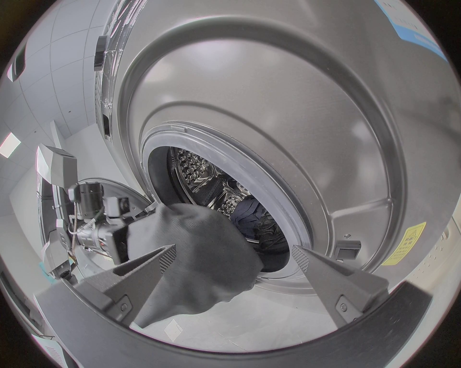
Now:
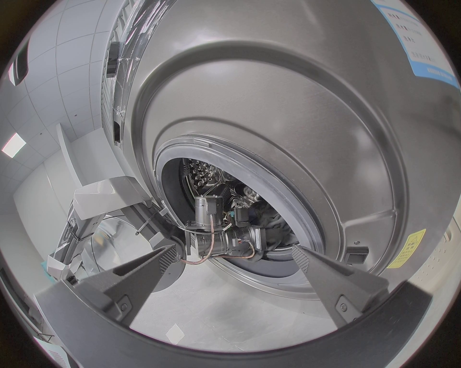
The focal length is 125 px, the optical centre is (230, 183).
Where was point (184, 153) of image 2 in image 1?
[169, 141]
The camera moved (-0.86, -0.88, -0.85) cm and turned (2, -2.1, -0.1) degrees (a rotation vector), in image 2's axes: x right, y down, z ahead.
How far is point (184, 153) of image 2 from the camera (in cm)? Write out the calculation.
In image 1: (169, 141)
Lens distortion: too large to triangulate
Estimated depth ≈ 12.3 cm
